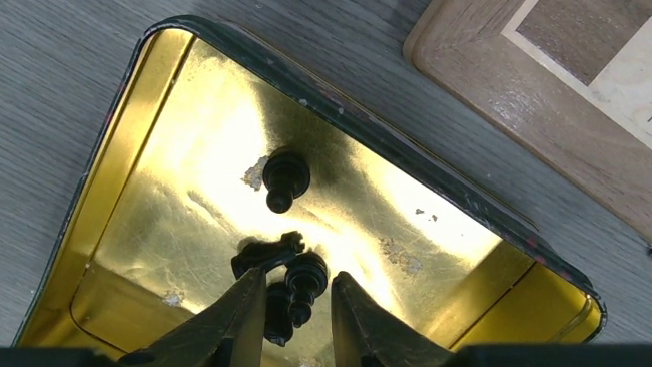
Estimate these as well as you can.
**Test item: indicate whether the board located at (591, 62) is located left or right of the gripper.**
Right

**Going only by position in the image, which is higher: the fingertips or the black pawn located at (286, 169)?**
The black pawn located at (286, 169)

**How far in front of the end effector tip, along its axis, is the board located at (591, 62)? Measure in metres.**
~0.044 m

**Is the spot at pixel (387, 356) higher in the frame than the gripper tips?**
No

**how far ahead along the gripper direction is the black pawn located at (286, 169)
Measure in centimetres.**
~4.6 cm

